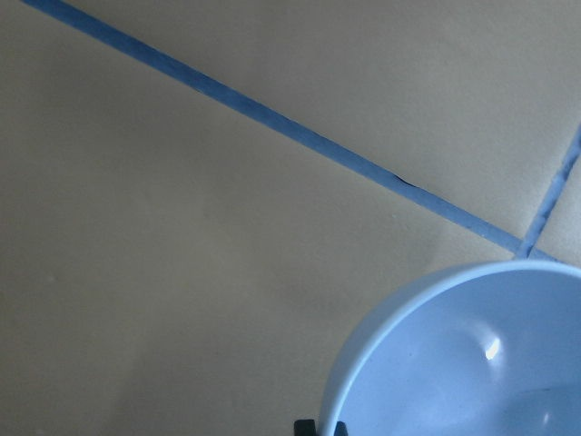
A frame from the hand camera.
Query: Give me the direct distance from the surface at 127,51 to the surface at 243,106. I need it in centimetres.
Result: Approx. 6.9 centimetres.
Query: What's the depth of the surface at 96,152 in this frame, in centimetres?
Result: Approx. 23.4 centimetres.
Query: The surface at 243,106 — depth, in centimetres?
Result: Approx. 24.3 centimetres.
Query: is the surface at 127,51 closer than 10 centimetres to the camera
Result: No.
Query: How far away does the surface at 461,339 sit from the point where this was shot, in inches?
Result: Approx. 8.0 inches.
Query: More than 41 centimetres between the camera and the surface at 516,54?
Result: No.
